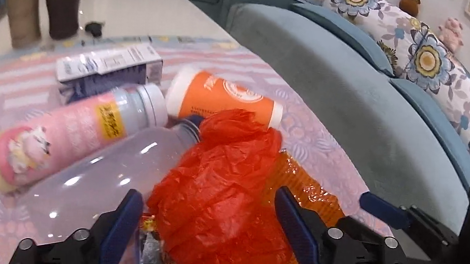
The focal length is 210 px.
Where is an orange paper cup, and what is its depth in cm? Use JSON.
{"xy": [224, 97], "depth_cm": 21.0}
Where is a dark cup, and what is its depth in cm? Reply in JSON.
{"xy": [63, 14], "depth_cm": 28.0}
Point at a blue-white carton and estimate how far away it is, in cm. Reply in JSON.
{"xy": [106, 69], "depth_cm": 21.8}
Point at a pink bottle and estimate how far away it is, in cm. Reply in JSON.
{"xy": [54, 142], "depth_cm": 12.3}
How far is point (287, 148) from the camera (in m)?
0.253
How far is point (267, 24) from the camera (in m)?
0.778
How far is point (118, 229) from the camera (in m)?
0.078
